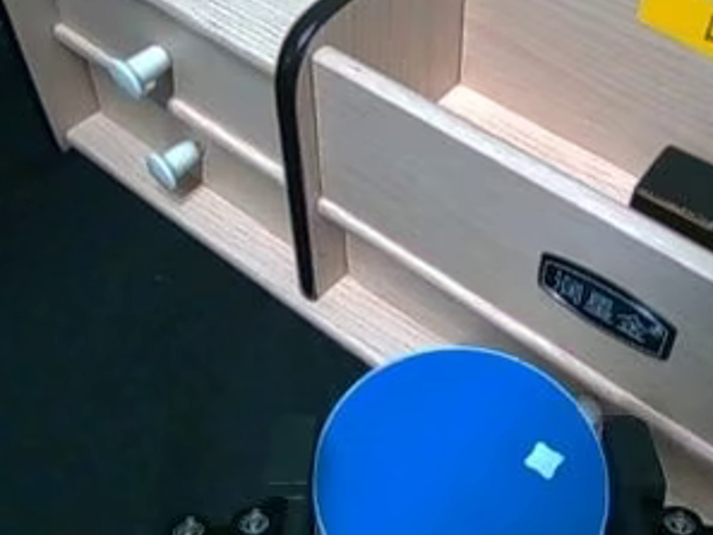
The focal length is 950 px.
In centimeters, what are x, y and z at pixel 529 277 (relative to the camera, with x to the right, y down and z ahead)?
(3.6, 0.2, 19.9)

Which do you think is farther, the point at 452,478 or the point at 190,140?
the point at 190,140

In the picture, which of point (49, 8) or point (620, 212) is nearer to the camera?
point (620, 212)

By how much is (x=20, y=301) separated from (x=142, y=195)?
0.048m

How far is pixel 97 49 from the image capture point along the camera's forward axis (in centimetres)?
28.0

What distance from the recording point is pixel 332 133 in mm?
218

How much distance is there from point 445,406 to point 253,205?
12.9cm

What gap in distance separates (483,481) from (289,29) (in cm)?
11.7

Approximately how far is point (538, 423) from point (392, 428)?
0.083ft

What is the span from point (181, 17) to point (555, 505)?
144mm

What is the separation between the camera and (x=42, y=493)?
24.5 centimetres

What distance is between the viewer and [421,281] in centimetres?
23.8

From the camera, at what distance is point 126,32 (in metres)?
0.260

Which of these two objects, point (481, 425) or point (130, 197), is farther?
point (130, 197)

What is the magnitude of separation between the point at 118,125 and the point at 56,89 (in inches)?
0.90

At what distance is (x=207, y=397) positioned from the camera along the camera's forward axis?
259 millimetres

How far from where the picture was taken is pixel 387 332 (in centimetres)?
26.2

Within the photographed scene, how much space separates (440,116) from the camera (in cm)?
19.1

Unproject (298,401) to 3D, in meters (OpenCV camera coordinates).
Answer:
(-0.015, 0.035, 0.257)

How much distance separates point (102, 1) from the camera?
10.18 inches

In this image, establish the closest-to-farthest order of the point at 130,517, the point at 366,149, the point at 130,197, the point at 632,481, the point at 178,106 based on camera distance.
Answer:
the point at 632,481 → the point at 366,149 → the point at 130,517 → the point at 178,106 → the point at 130,197

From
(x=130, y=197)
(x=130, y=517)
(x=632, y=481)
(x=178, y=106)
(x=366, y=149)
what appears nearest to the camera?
(x=632, y=481)

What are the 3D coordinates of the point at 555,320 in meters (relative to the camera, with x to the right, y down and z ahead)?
(0.043, 0.011, 0.202)
